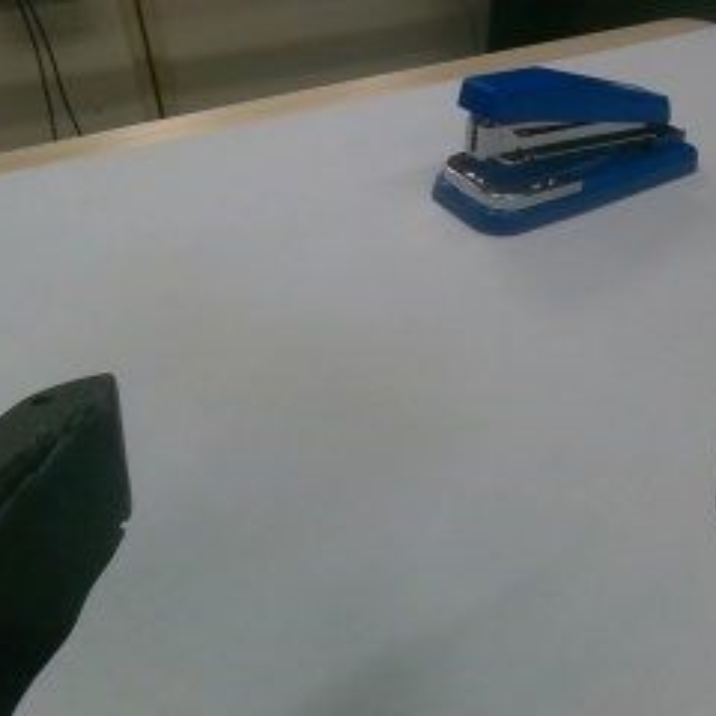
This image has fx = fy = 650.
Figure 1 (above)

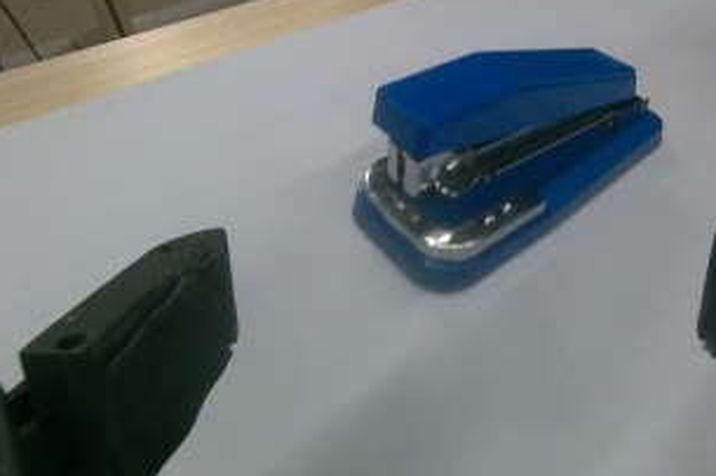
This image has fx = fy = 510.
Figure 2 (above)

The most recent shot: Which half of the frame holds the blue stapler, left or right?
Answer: Right
